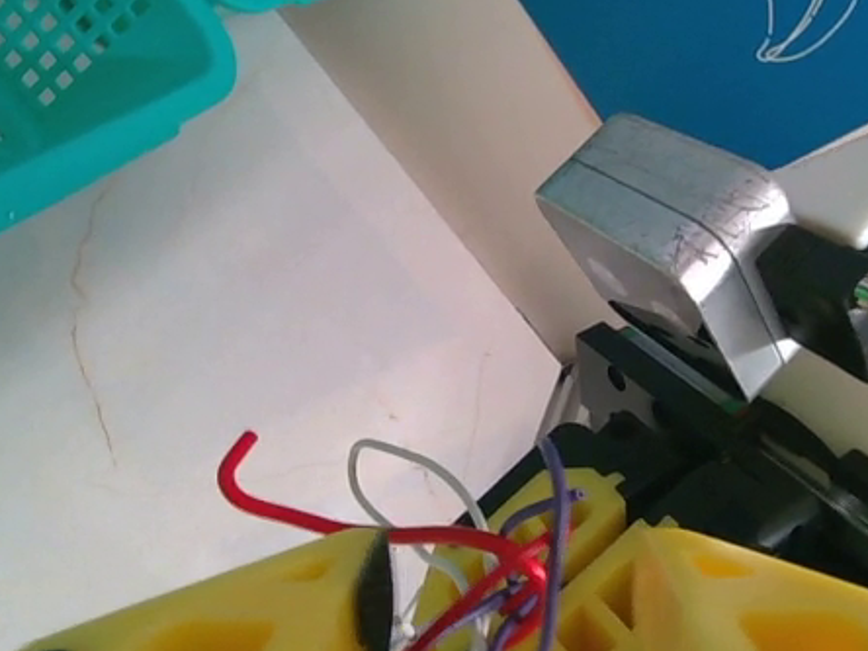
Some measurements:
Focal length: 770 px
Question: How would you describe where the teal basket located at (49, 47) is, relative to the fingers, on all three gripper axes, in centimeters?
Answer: left: 20.6, up: 1.8, forward: 28.3

